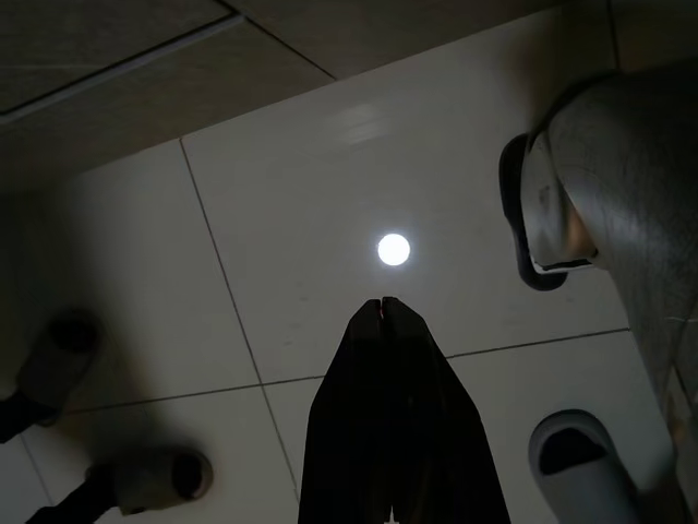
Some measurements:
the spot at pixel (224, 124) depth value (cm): 60.9
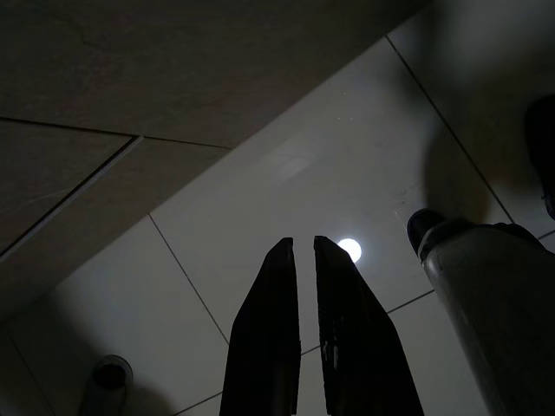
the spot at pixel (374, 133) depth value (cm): 59.1
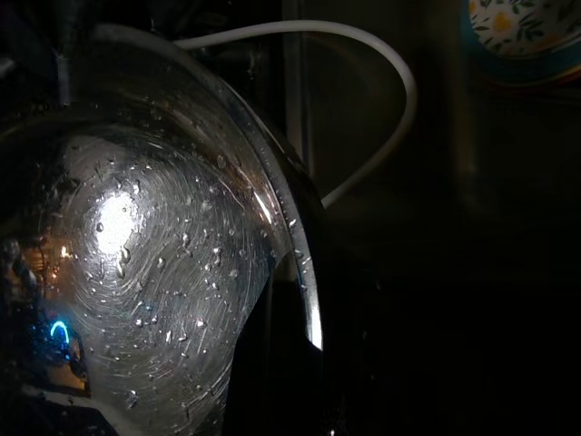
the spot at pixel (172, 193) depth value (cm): 14.1
